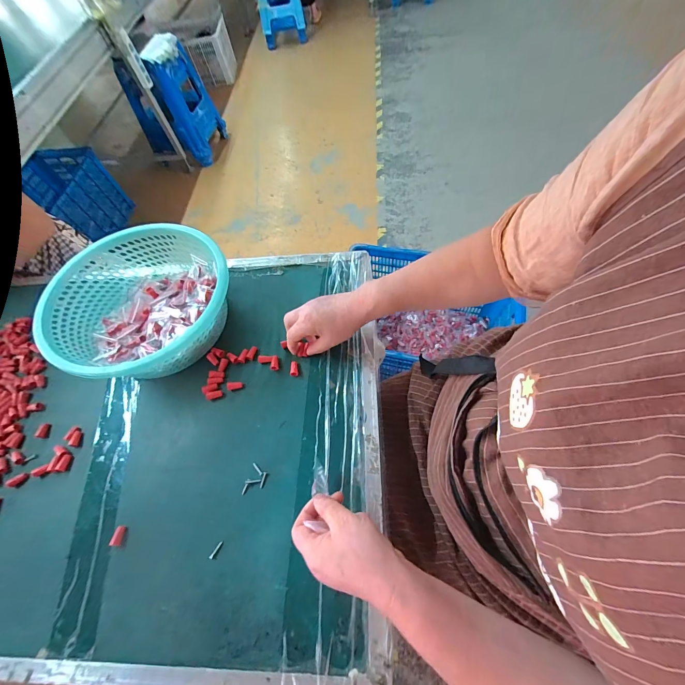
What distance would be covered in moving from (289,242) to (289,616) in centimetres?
163.4

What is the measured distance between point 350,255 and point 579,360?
1.488 feet

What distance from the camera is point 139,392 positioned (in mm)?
512

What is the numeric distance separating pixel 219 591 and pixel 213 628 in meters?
0.035

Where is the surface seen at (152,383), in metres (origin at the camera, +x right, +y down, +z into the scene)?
(-0.314, 0.067, 0.518)

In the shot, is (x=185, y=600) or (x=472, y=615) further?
(x=185, y=600)

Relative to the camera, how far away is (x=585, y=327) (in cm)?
18.9

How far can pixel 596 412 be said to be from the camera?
0.177m

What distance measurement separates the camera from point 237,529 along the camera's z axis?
0.406 meters

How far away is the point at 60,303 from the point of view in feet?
1.593

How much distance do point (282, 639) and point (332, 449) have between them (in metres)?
0.208

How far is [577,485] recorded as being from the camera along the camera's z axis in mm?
178

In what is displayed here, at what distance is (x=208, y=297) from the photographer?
19.68 inches

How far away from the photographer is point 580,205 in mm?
213

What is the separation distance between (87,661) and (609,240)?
0.657 m

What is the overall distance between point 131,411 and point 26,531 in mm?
198

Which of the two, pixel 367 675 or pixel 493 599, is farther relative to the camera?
pixel 493 599

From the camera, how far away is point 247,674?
343 mm

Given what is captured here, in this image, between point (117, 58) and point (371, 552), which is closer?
point (371, 552)

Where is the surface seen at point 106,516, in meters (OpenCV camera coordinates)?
(-0.322, 0.238, 0.429)

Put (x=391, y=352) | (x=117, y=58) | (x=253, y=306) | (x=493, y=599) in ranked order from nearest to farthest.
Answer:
(x=493, y=599) → (x=253, y=306) → (x=391, y=352) → (x=117, y=58)

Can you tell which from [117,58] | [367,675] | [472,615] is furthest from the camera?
[117,58]

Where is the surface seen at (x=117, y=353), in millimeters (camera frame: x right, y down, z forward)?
(-343, 17, 479)
